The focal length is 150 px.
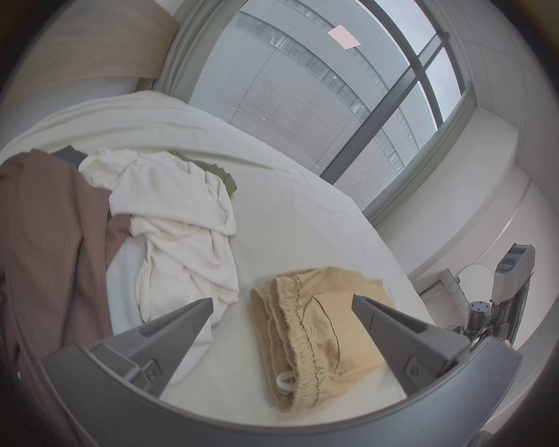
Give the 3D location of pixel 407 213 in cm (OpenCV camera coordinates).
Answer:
(163.3, -13.3, 155.0)

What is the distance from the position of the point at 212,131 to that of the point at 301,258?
58.9 centimetres

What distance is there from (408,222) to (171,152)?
224.6 centimetres

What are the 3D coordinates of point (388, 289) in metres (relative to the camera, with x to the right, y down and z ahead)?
(0.406, 0.246, 0.454)

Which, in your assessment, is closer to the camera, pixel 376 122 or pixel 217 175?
pixel 217 175

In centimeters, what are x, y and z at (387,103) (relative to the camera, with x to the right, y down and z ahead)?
(97.6, -108.4, 93.9)

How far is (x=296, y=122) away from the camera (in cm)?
105.8

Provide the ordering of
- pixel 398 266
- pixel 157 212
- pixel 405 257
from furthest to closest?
1. pixel 405 257
2. pixel 398 266
3. pixel 157 212

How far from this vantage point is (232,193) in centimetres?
30.9

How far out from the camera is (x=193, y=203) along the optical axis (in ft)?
0.580

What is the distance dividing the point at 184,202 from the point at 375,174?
1818mm

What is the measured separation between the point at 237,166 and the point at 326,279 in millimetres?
392

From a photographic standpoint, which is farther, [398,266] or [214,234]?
[398,266]

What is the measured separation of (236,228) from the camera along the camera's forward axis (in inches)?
9.69

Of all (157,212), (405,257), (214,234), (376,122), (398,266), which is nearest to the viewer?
(157,212)

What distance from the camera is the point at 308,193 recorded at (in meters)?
0.650

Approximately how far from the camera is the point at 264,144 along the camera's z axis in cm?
89.5

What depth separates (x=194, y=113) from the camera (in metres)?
0.609

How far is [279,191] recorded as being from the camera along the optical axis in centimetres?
47.8

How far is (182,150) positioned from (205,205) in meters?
0.237

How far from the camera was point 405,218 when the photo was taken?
1559mm

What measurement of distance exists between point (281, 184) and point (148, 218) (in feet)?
1.493

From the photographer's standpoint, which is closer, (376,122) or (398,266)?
(398,266)
